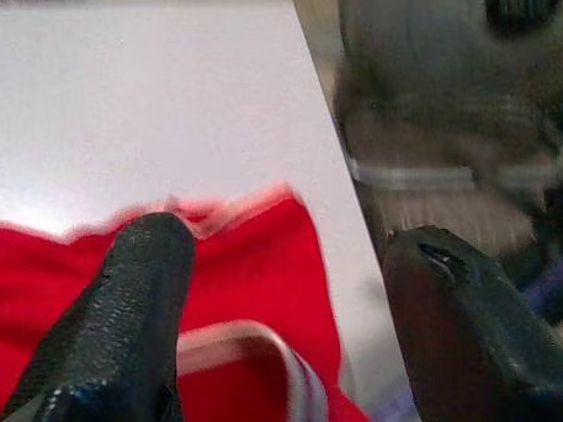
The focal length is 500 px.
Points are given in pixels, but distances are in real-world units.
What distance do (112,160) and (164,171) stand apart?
0.160ft

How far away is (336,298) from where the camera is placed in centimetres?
31.9

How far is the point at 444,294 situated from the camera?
7.5 centimetres

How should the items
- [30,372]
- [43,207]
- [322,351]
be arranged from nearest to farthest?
[30,372]
[322,351]
[43,207]

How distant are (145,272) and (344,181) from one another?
350 millimetres

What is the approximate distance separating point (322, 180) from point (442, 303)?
13.31 inches

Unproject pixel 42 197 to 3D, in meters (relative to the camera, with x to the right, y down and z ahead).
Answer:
(-0.187, -0.010, 0.372)

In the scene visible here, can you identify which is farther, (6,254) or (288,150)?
(288,150)

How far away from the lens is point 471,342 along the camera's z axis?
0.221 feet

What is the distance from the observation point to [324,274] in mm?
328

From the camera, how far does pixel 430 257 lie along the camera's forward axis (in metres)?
0.08

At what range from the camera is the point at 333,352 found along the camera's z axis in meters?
0.28

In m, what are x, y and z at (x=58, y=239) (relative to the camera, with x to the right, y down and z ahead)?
(-0.154, 0.020, 0.330)

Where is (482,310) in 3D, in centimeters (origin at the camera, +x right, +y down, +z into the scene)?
(2.7, 1.4, 6.9)

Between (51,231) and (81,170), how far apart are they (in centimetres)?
7.2

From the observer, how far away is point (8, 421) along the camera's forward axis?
55mm

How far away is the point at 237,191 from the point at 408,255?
12.12 inches

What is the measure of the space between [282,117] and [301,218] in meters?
0.15

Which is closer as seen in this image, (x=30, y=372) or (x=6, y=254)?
(x=30, y=372)

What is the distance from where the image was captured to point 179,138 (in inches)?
17.26

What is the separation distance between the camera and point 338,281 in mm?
330

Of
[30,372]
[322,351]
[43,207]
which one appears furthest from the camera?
[43,207]
